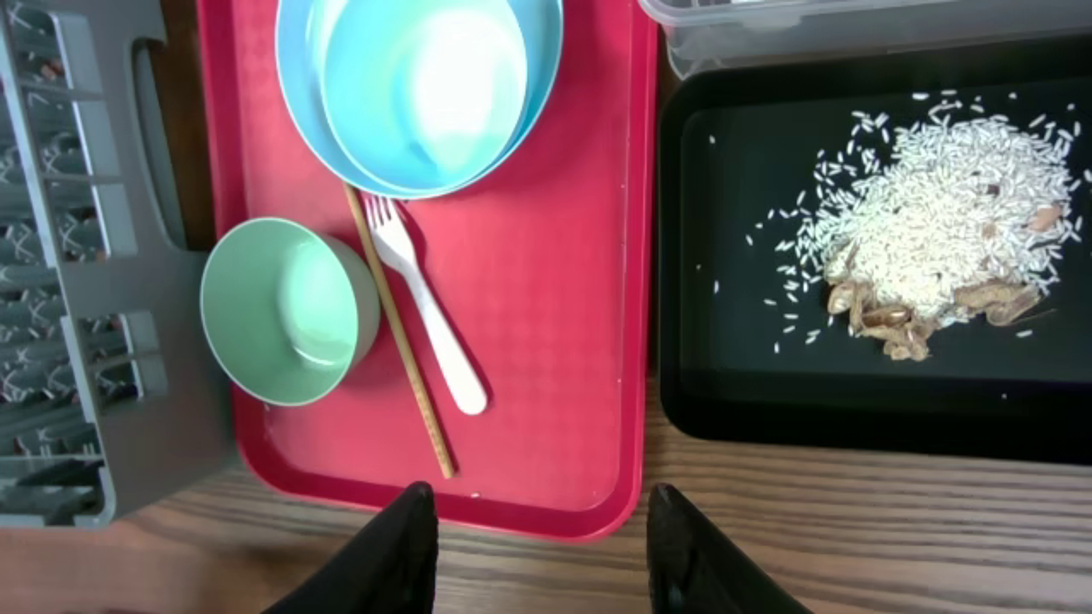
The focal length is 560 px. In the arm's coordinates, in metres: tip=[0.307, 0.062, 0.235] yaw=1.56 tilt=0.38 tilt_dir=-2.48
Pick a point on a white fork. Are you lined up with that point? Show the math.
White fork: at (396, 249)
Where the gripper would land: (639, 316)
Gap right in the image ≈ -0.155 m
Gap up in the image ≈ 0.034 m
Image right, in the arm's axes = (cos(yaw), sin(yaw)) = (cos(1.56), sin(1.56)) = (0.011, 1.000)
Image up, in the arm's axes = (-sin(yaw), cos(yaw)) = (-1.000, 0.011)
Move = gap right × image right + gap up × image up = -0.155 × (0.011, 1.000) + 0.034 × (-1.000, 0.011) = (-0.036, -0.155) m
Goal = tip + move = (0.307, 0.062) + (-0.036, -0.155) = (0.271, -0.093) m
Distance to move = √((-0.036)² + (-0.155)²) = 0.159 m
Lined up (within 0.02 m)? 0.159 ≥ 0.02, so no
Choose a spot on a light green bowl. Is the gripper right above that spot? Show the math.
Light green bowl: at (290, 301)
Where the gripper would land: (639, 316)
Gap right in the image ≈ -0.244 m
Gap up in the image ≈ -0.003 m
Image right, in the arm's axes = (cos(yaw), sin(yaw)) = (cos(1.56), sin(1.56)) = (0.011, 1.000)
Image up, in the arm's axes = (-sin(yaw), cos(yaw)) = (-1.000, 0.011)
Move = gap right × image right + gap up × image up = -0.244 × (0.011, 1.000) + (-0.003) × (-1.000, 0.011) = (0.000, -0.244) m
Goal = tip + move = (0.307, 0.062) + (0.000, -0.244) = (0.307, -0.182) m
Distance to move = √(0.000² + (-0.244)²) = 0.244 m
Lined up (within 0.02 m)? 0.244 ≥ 0.02, so no
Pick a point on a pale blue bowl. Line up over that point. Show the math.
Pale blue bowl: at (422, 84)
Where the gripper would land: (639, 316)
Gap right in the image ≈ -0.135 m
Gap up in the image ≈ 0.136 m
Image right, in the arm's axes = (cos(yaw), sin(yaw)) = (cos(1.56), sin(1.56)) = (0.011, 1.000)
Image up, in the arm's axes = (-sin(yaw), cos(yaw)) = (-1.000, 0.011)
Move = gap right × image right + gap up × image up = -0.135 × (0.011, 1.000) + 0.136 × (-1.000, 0.011) = (-0.137, -0.134) m
Goal = tip + move = (0.307, 0.062) + (-0.137, -0.134) = (0.170, -0.072) m
Distance to move = √((-0.137)² + (-0.134)²) = 0.192 m
Already lined up (within 0.02 m)? 0.192 ≥ 0.02, so no
